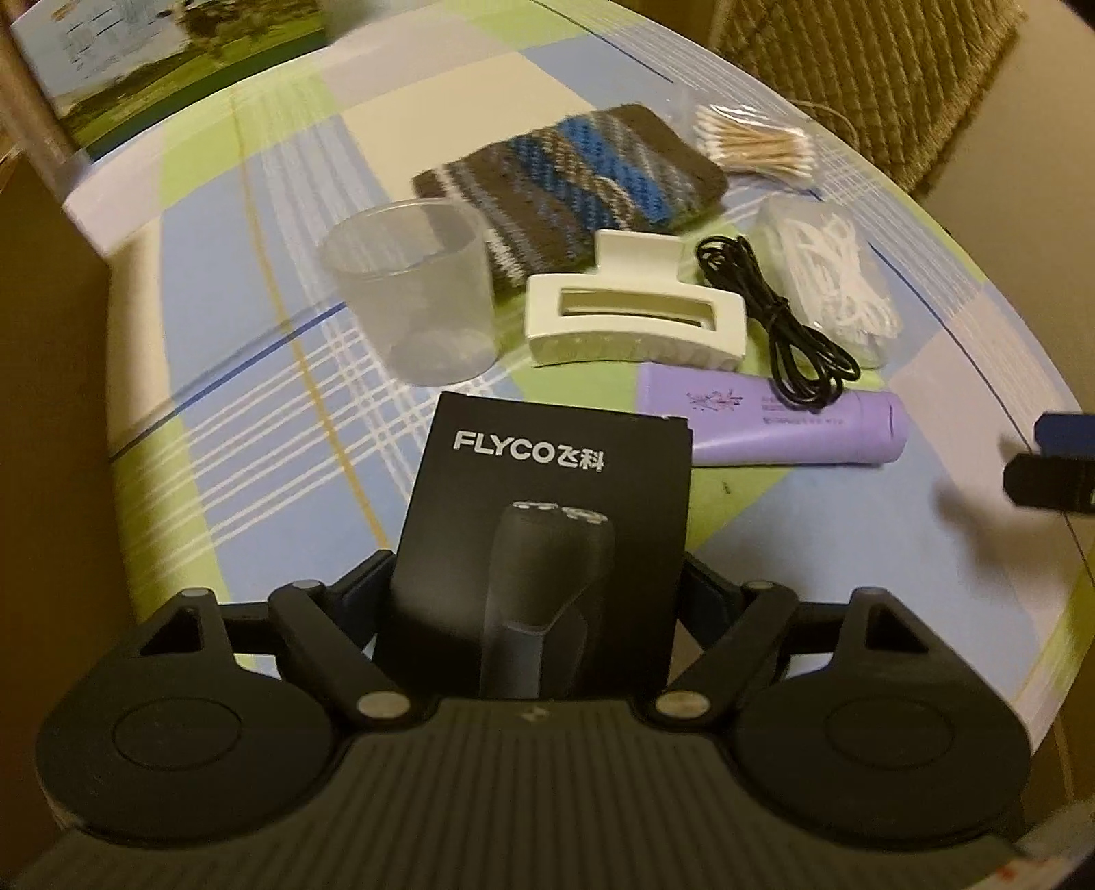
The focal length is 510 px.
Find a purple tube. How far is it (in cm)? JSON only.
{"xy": [780, 428], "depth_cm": 17.2}
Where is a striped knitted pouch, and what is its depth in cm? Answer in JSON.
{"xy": [575, 185], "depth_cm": 22.5}
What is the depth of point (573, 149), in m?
0.233
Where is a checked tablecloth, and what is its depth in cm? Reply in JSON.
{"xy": [227, 383], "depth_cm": 20.8}
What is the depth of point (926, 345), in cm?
21.2
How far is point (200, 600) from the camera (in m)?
0.080
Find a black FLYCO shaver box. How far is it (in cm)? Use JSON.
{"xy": [540, 519], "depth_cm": 12.4}
